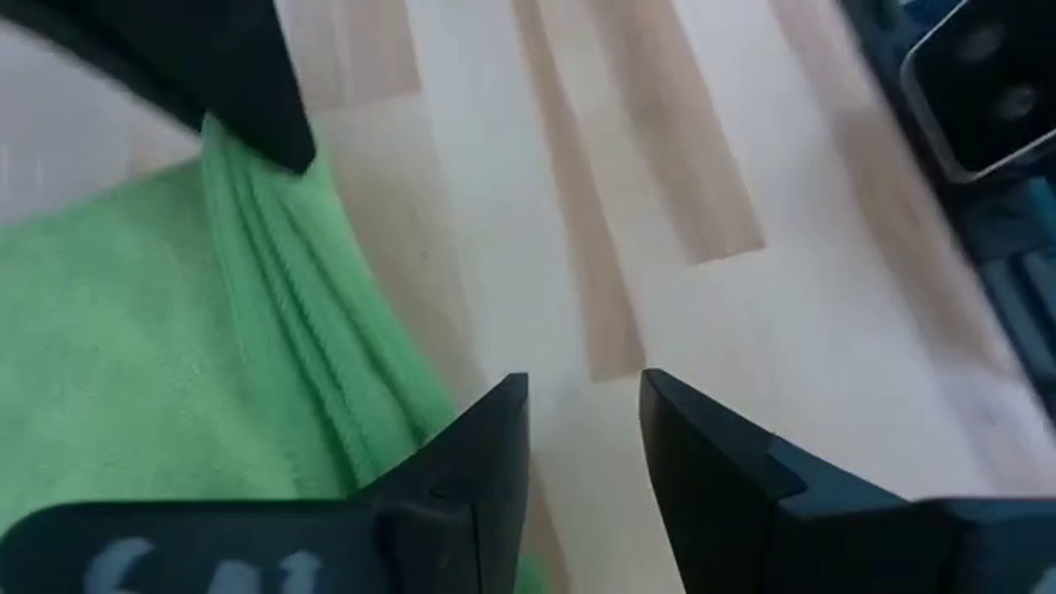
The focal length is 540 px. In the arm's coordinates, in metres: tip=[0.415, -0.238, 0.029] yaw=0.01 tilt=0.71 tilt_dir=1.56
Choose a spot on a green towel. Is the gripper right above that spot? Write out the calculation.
Green towel: pixel (218, 377)
Spot straight below the gripper: (569, 418)
Offset right in the image ~ -0.090 m
Offset up in the image ~ 0.009 m
Image right, in the arm's axes = (cos(yaw), sin(yaw)) = (cos(0.01), sin(0.01)) = (1.000, 0.010)
Image up, in the arm's axes = (-sin(yaw), cos(yaw)) = (-0.010, 1.000)
Move = offset right * image right + offset up * image up = -0.090 * (1.000, 0.010) + 0.009 * (-0.010, 1.000) = (-0.090, 0.008) m
New position = tip + move = (0.415, -0.238) + (-0.090, 0.008) = (0.325, -0.230) m
Length of the move = sqrt((-0.090)**2 + 0.008**2) = 0.090 m
Lined up (within 0.02 m)? 0.090 >= 0.02, so no
